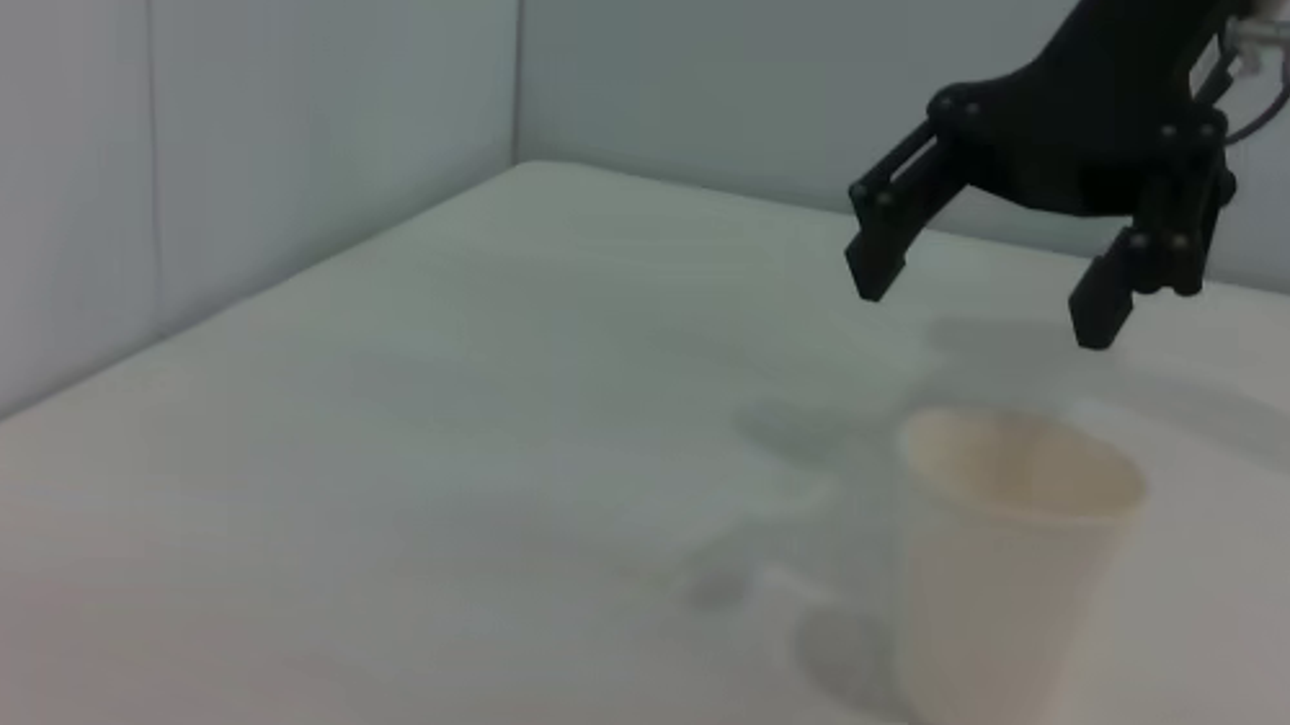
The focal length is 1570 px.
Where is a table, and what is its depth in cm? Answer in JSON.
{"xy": [272, 630], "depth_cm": 48.6}
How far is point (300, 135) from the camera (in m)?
0.762
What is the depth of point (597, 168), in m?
0.989
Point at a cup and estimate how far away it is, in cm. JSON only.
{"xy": [1010, 574], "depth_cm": 43.9}
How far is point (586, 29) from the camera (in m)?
0.953
